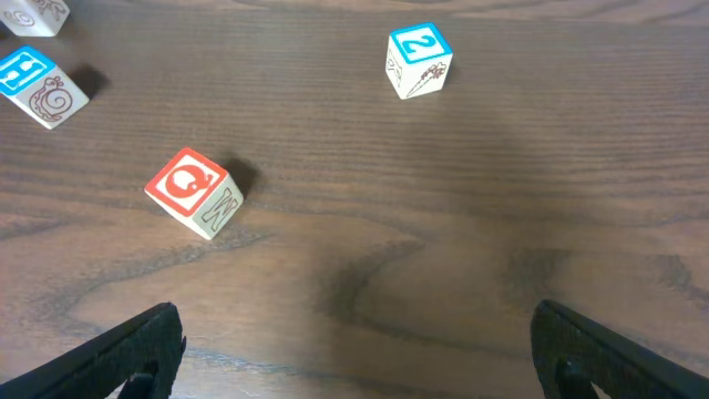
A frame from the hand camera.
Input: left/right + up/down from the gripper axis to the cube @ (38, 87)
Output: Left by 180 millimetres and up by 44 millimetres
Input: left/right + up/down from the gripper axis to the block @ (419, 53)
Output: Right by 39 millimetres and up by 61 millimetres
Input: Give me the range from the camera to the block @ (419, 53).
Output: 208 millimetres
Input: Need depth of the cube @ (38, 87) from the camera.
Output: 204 millimetres
